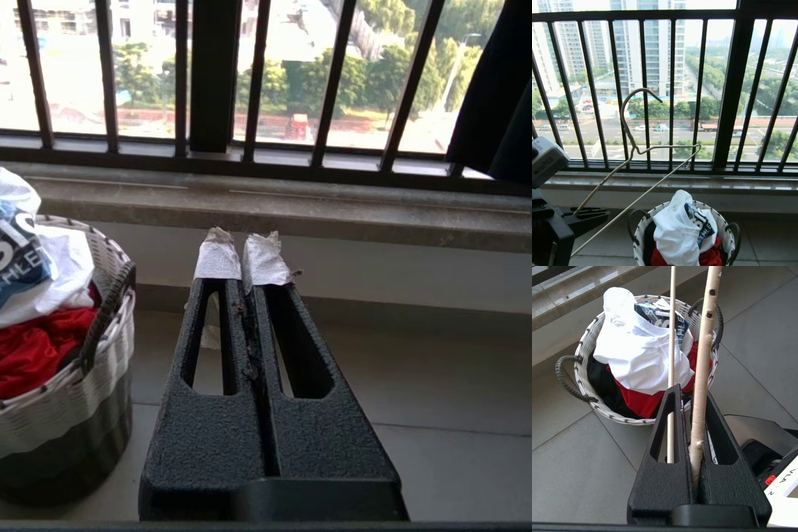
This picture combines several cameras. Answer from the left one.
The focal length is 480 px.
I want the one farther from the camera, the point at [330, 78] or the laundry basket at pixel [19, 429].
The point at [330, 78].
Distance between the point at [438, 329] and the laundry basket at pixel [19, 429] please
0.832 m.
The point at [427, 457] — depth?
0.840 m.
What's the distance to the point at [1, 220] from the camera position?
0.515 m.
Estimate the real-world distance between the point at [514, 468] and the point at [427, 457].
0.138 m.
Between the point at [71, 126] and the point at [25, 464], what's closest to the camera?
The point at [25, 464].
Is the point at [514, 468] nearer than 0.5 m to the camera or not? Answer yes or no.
No.
